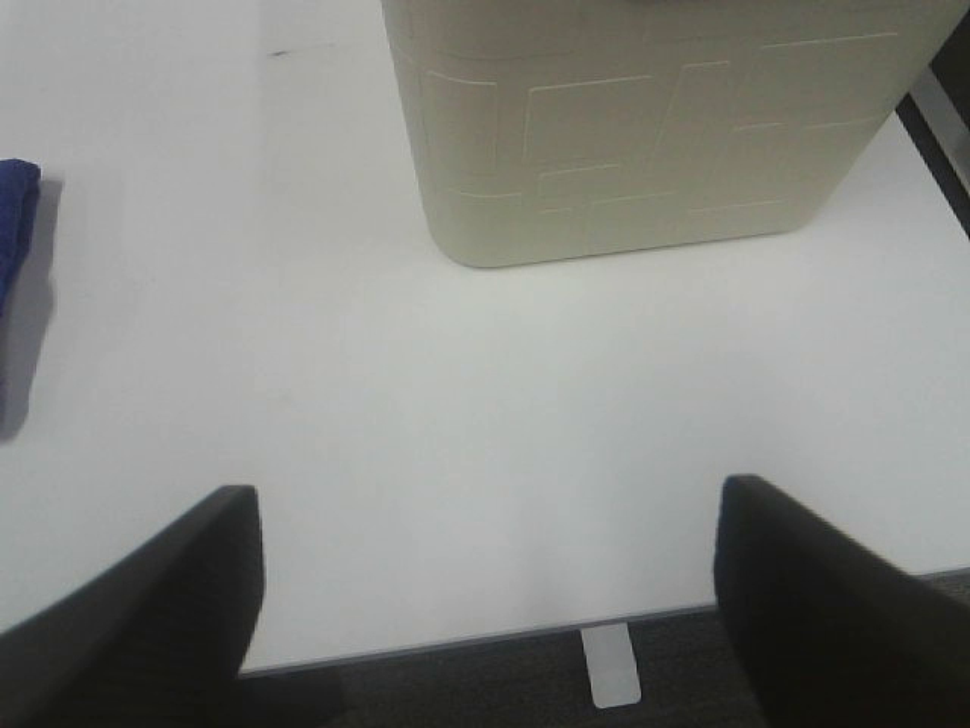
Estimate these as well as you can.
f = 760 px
(1) To center the gripper's aim on the blue towel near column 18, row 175, which vertical direction in the camera picture?
Solution: Up, as the camera sees it.
(2) Is the blue towel to your left, gripper-wise?
Solution: Yep.
(3) Question for the scene: gripper goes 20 cm ahead in its facing direction — is the blue towel still beyond it?
Solution: Yep.
